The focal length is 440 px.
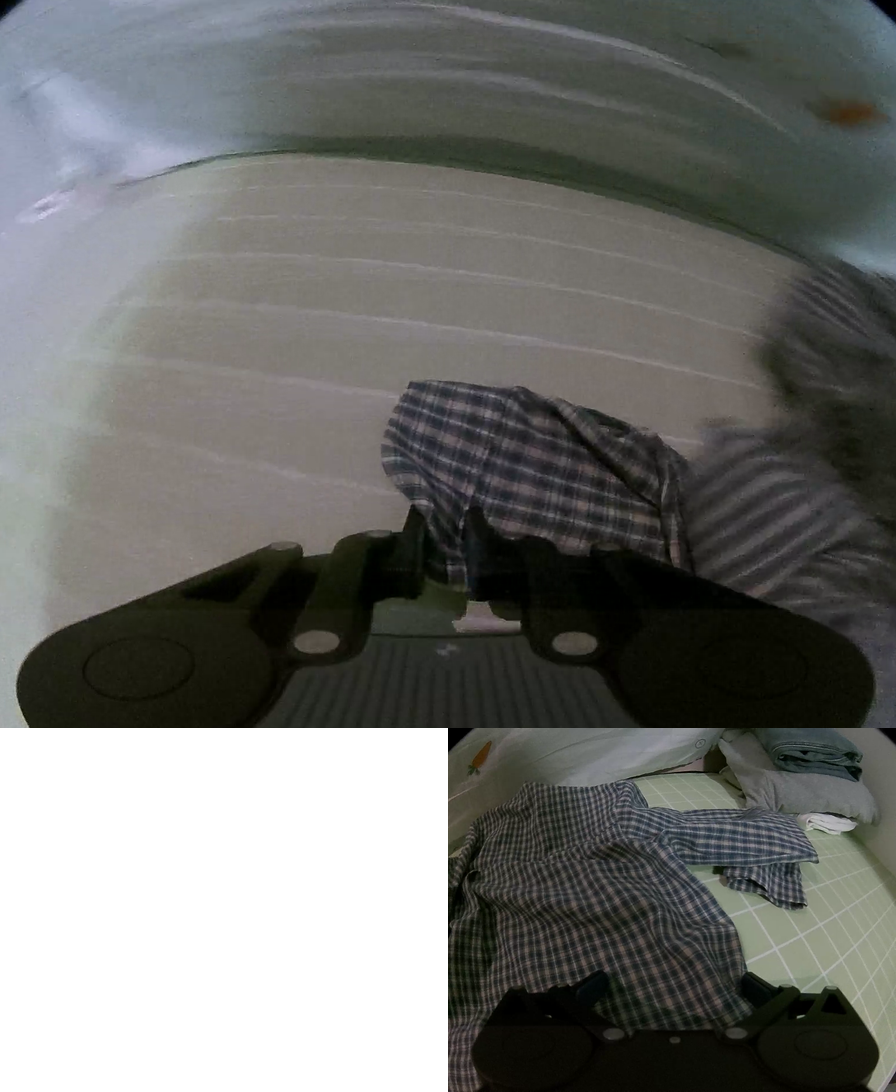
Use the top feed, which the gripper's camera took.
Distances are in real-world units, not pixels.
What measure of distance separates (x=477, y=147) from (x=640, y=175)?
0.128 metres

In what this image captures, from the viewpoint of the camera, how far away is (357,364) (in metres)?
0.197

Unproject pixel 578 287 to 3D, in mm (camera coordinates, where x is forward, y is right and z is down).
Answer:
(234, 73, -43)

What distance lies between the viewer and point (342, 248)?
0.245m

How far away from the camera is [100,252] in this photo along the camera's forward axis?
0.829 ft

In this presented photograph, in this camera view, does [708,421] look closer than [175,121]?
Yes

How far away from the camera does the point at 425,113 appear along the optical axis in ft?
0.977

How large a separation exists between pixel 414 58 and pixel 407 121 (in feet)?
0.184

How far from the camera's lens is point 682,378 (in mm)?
201

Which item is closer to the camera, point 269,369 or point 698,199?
point 269,369

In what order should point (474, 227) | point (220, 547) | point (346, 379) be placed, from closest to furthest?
1. point (220, 547)
2. point (346, 379)
3. point (474, 227)

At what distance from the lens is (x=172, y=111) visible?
1.055ft

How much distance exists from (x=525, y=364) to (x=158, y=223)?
0.953 ft

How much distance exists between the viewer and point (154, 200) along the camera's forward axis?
290mm

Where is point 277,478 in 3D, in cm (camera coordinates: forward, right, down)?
(16.3, -6.9, 4.5)

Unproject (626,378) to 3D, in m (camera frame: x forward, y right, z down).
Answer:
(0.199, 0.086, 0.005)

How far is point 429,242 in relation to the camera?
0.250 meters

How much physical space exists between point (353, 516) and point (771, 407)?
22.3 cm

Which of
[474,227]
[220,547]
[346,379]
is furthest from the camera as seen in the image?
[474,227]

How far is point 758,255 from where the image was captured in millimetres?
280

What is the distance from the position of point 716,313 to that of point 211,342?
0.290m

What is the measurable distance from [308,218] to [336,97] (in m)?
0.136
